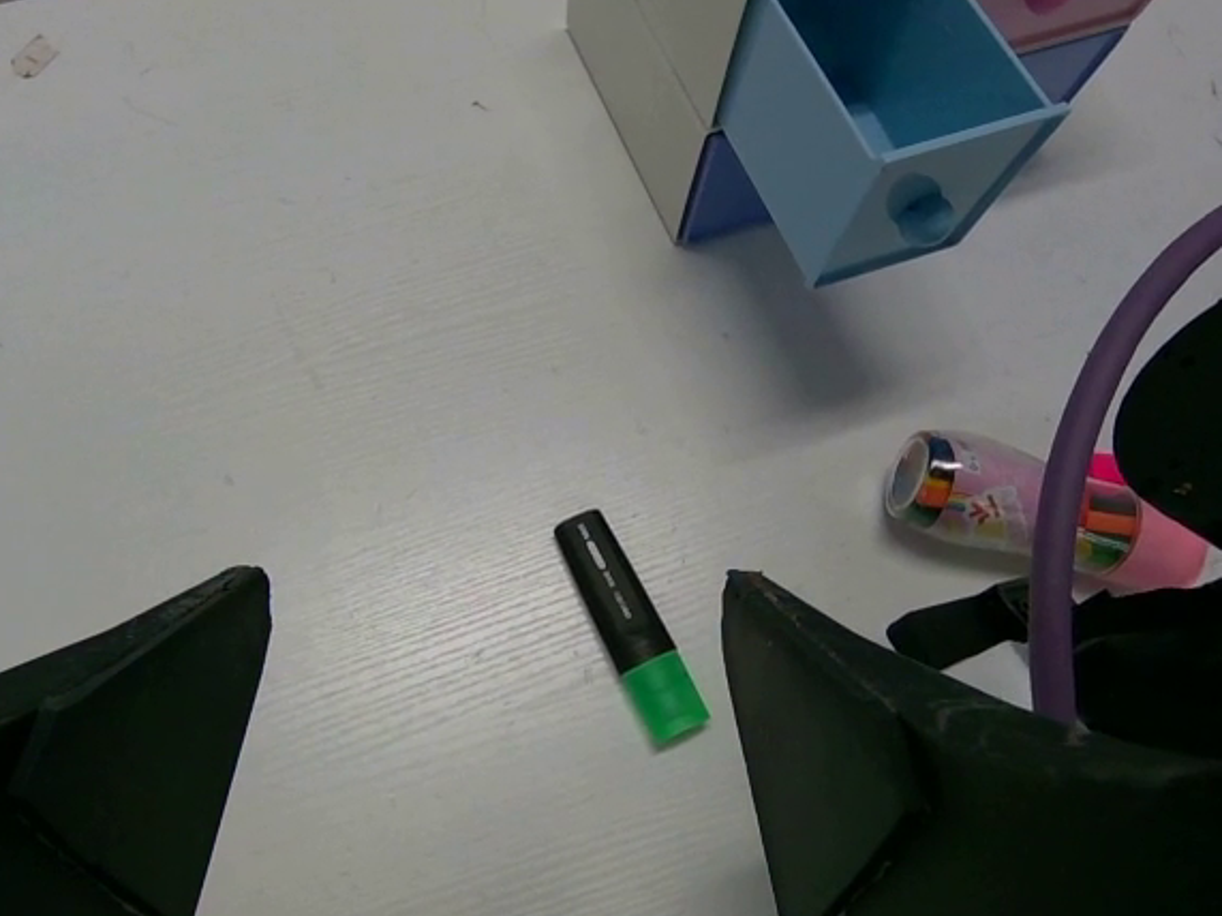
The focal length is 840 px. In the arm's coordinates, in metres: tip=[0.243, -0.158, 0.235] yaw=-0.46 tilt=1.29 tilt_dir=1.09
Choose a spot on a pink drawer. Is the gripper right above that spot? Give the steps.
Pink drawer: pixel (1039, 9)
Where the gripper would land: (485, 742)
Gap right in the image ≈ 0.236 m
Gap up in the image ≈ 0.296 m
Image right, in the arm's axes = (cos(yaw), sin(yaw)) = (cos(-0.46), sin(-0.46)) = (0.896, -0.444)
Image up, in the arm's axes = (-sin(yaw), cos(yaw)) = (0.444, 0.896)
Move = gap right × image right + gap up × image up = 0.236 × (0.896, -0.444) + 0.296 × (0.444, 0.896) = (0.343, 0.160) m
New position = tip + move = (0.243, -0.158) + (0.343, 0.160) = (0.586, 0.002) m
Distance to move = √(0.343² + 0.160²) = 0.378 m
Lined up (within 0.02 m)? 0.378 ≥ 0.02, so no
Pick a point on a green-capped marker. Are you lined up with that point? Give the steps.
Green-capped marker: pixel (658, 683)
Where the gripper would land: (485, 742)
Gap right in the image ≈ 0.073 m
Gap up in the image ≈ 0.023 m
Image right, in the arm's axes = (cos(yaw), sin(yaw)) = (cos(-0.46), sin(-0.46)) = (0.896, -0.444)
Image up, in the arm's axes = (-sin(yaw), cos(yaw)) = (0.444, 0.896)
Move = gap right × image right + gap up × image up = 0.073 × (0.896, -0.444) + 0.023 × (0.444, 0.896) = (0.076, -0.012) m
New position = tip + move = (0.243, -0.158) + (0.076, -0.012) = (0.319, -0.170) m
Distance to move = √(0.076² + (-0.012)²) = 0.077 m
Lined up (within 0.02 m)? 0.077 ≥ 0.02, so no
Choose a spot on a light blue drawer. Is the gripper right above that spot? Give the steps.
Light blue drawer: pixel (882, 112)
Where the gripper would land: (485, 742)
Gap right in the image ≈ 0.170 m
Gap up in the image ≈ 0.257 m
Image right, in the arm's axes = (cos(yaw), sin(yaw)) = (cos(-0.46), sin(-0.46)) = (0.896, -0.444)
Image up, in the arm's axes = (-sin(yaw), cos(yaw)) = (0.444, 0.896)
Move = gap right × image right + gap up × image up = 0.170 × (0.896, -0.444) + 0.257 × (0.444, 0.896) = (0.266, 0.155) m
New position = tip + move = (0.243, -0.158) + (0.266, 0.155) = (0.509, -0.003) m
Distance to move = √(0.266² + 0.155²) = 0.308 m
Lined up (within 0.02 m)? 0.308 ≥ 0.02, so no
